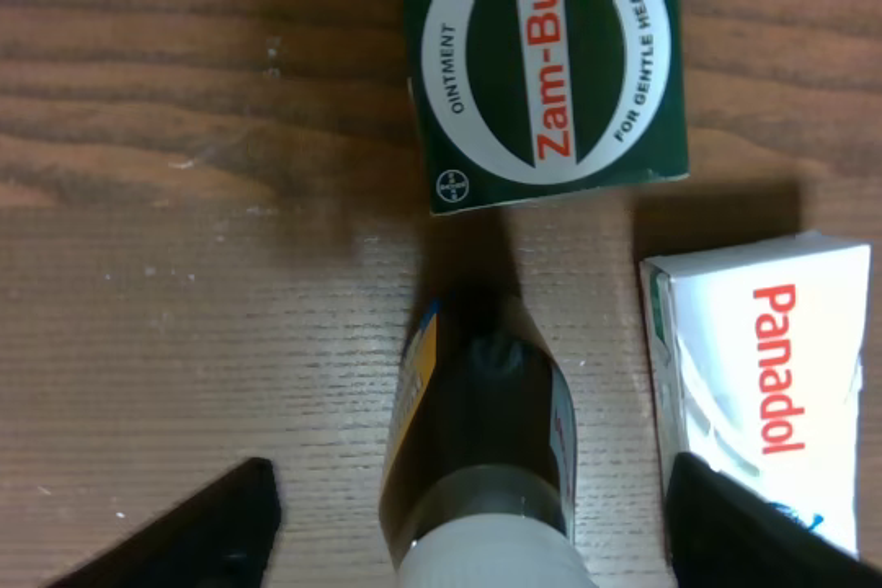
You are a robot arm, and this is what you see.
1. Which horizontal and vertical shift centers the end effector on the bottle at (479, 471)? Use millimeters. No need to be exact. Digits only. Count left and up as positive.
-4, +13
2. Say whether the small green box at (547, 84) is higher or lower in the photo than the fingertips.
higher
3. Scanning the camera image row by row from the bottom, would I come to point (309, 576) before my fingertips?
yes
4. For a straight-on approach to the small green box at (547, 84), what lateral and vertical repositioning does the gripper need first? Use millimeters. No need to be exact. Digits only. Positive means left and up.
-20, +62
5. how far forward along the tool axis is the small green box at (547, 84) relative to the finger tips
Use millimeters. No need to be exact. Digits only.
57
